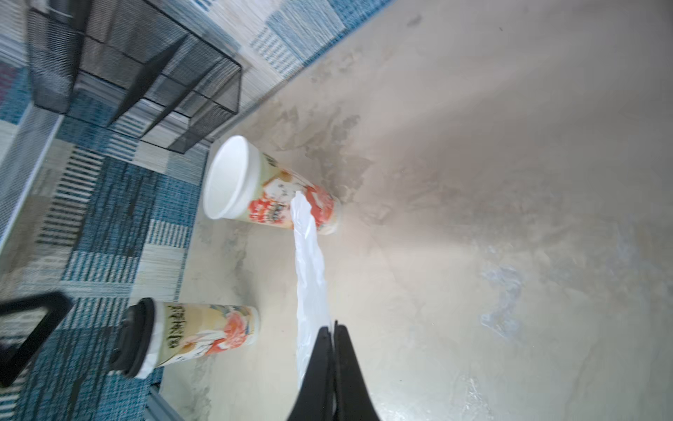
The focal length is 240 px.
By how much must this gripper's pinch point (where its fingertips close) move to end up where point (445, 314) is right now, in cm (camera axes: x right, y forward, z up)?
(11.6, 14.9, -5.1)

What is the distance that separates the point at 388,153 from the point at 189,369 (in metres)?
0.64

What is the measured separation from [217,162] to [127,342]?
24.1 cm

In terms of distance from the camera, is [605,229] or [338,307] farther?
[338,307]

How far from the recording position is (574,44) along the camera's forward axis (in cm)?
22.8

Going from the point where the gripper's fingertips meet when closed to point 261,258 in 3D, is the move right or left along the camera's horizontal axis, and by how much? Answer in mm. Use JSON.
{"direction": "left", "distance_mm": 144}

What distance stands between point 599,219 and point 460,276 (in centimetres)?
11.4

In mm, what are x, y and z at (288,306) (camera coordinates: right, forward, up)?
(-74, 396, -152)

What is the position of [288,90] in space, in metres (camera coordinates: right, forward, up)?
(-0.107, 0.573, 0.265)

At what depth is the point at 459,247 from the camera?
0.25 m

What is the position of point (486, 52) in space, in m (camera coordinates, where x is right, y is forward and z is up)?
(0.184, 0.282, 0.173)

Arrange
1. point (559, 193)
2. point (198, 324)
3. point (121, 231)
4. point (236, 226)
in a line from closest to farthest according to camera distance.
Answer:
point (559, 193) < point (198, 324) < point (236, 226) < point (121, 231)

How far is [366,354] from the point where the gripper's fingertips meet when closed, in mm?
229

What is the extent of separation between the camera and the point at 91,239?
0.64 metres

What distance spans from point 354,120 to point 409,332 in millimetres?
305

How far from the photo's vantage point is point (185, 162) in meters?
0.85

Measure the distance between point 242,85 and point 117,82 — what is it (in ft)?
1.17

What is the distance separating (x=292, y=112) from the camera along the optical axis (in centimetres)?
53.7

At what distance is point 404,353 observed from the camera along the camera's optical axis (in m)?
0.26

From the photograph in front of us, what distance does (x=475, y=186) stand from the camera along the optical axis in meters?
0.26

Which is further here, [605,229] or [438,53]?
[438,53]

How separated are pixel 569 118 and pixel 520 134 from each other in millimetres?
36

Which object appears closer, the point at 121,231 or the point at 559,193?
the point at 559,193

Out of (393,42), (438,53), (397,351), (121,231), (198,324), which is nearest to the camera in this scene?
(397,351)

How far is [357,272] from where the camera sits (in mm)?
325

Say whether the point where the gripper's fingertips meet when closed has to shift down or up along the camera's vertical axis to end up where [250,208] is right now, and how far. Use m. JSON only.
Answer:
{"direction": "up", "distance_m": 0.050}

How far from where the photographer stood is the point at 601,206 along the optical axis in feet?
0.62
